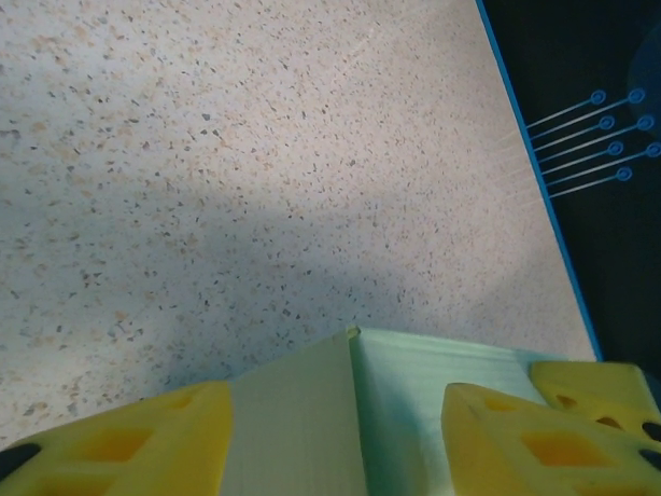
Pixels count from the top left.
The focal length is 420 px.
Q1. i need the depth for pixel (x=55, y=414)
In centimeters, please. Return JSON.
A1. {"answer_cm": 14}

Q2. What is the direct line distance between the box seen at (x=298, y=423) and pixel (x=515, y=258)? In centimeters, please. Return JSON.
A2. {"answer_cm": 41}

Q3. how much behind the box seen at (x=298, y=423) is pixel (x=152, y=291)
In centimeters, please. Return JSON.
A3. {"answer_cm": 6}

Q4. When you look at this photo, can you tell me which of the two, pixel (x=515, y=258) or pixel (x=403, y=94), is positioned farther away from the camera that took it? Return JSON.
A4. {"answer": "pixel (x=515, y=258)"}

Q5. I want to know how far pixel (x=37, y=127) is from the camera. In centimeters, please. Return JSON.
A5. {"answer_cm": 15}

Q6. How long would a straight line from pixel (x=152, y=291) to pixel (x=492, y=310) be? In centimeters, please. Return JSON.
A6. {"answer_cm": 31}

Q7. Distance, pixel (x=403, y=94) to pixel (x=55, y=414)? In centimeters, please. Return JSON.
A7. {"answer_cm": 33}

